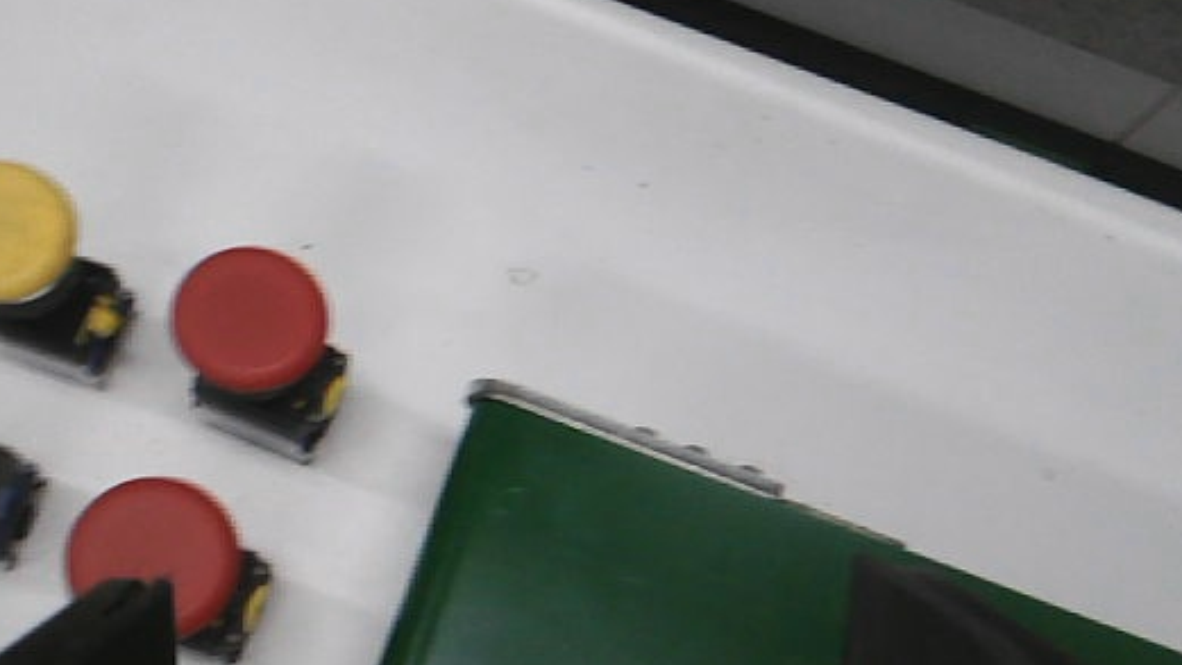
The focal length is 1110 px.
Width of the red button seen at (248, 318) please. Answer in cm.

Around 3.6cm.

Give me the range from the camera to the red button seen at (248, 318). Answer in cm.

Around 27.1cm.

